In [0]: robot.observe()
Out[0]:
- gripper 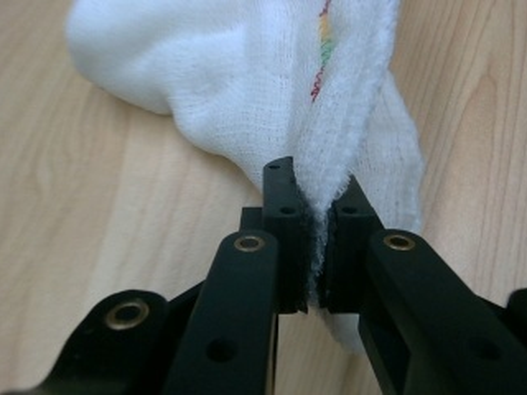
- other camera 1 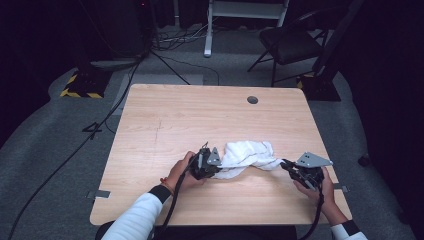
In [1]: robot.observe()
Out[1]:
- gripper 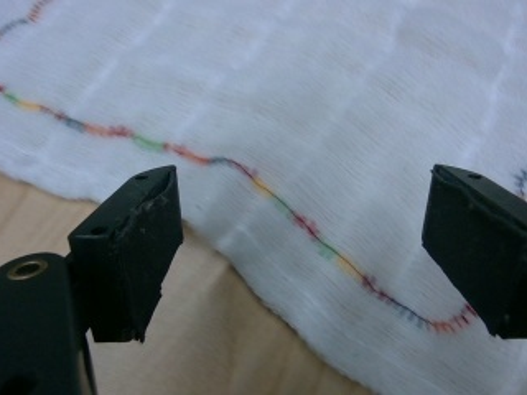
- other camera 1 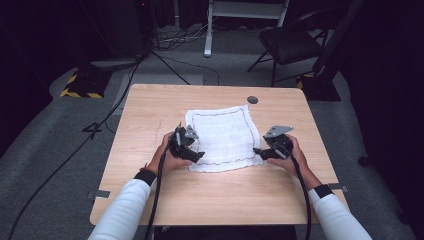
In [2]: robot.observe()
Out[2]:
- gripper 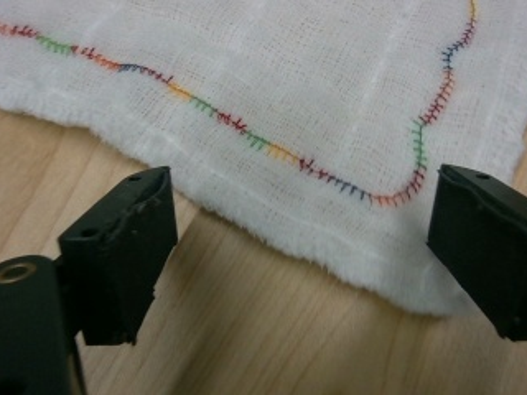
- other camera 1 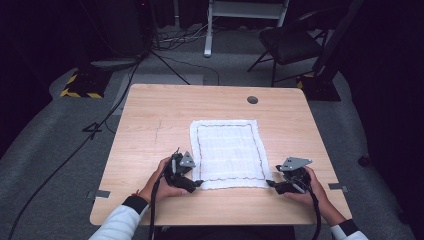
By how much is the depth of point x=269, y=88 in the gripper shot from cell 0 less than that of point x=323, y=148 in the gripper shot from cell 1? 20 millimeters
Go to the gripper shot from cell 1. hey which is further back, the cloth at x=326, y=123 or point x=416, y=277 the cloth at x=326, y=123
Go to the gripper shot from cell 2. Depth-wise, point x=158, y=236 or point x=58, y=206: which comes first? point x=158, y=236
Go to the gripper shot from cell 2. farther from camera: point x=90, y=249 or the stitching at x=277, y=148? the stitching at x=277, y=148
